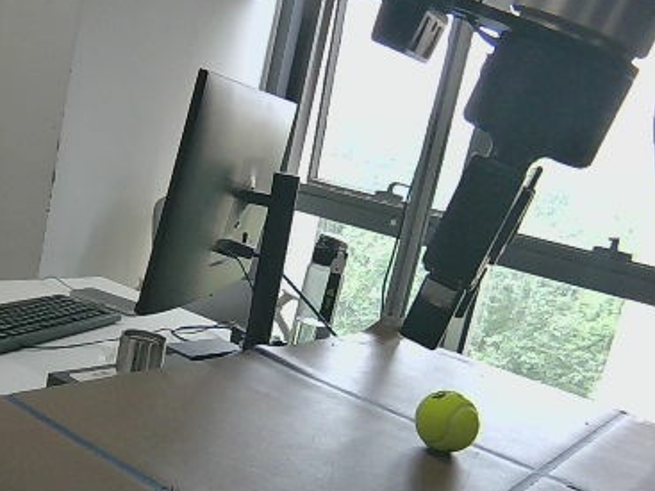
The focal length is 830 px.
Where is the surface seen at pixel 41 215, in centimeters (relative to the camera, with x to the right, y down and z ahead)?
(-84.3, -9.2, 239.6)

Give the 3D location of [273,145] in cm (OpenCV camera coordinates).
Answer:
(-8.9, -16.5, 138.1)

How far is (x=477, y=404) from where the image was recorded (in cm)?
111.5

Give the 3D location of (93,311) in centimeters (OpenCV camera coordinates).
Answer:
(-41.5, 11.7, 144.0)

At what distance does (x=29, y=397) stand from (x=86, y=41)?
1.813m

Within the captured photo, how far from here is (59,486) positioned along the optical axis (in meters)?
0.613

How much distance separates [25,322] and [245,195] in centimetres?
40.8

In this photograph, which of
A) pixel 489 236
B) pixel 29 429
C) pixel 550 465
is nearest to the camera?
pixel 489 236

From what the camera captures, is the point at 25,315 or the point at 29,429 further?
the point at 25,315

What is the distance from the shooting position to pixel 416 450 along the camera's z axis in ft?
2.890

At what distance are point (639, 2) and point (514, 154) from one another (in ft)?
0.286

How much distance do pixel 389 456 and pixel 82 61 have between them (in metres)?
1.875

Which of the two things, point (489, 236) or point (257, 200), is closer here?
point (489, 236)

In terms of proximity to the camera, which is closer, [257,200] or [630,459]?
[630,459]

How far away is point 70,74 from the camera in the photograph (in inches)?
92.26

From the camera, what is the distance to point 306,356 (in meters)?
1.146

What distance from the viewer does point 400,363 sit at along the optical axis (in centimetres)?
123.1

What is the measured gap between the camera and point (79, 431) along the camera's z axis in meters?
0.724

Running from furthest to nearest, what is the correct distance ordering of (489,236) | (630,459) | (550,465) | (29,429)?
(630,459)
(550,465)
(29,429)
(489,236)

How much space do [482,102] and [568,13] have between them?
0.183 feet

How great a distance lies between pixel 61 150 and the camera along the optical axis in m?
2.381

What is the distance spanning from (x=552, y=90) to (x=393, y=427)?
1.930ft

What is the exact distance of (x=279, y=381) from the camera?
1.012 metres
